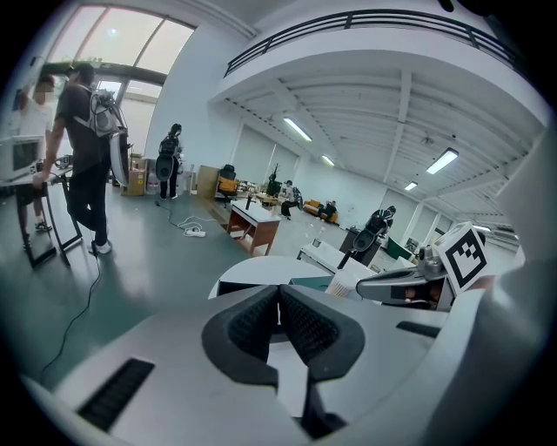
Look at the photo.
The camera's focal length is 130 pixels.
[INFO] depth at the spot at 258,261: 482 millimeters
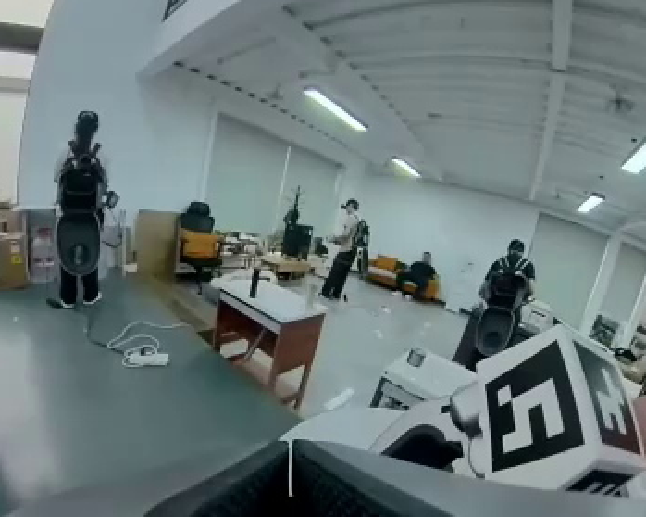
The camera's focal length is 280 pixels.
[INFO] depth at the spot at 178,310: 2455 millimeters
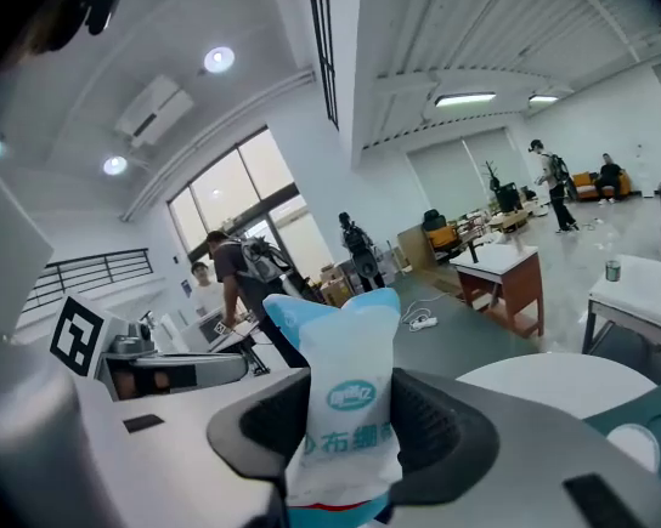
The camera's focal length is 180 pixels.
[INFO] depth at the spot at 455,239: 3448 millimeters
